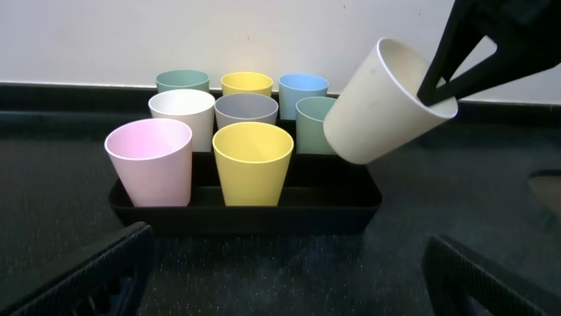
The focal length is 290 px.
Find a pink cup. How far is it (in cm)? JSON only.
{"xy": [149, 144], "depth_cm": 27.9}
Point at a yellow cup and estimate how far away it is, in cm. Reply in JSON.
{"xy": [252, 144], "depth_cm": 29.4}
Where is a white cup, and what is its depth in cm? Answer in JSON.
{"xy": [184, 104], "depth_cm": 35.7}
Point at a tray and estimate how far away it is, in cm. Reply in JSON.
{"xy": [336, 194], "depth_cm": 34.2}
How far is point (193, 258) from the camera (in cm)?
25.6
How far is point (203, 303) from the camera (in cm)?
22.2
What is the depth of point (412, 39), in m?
0.453
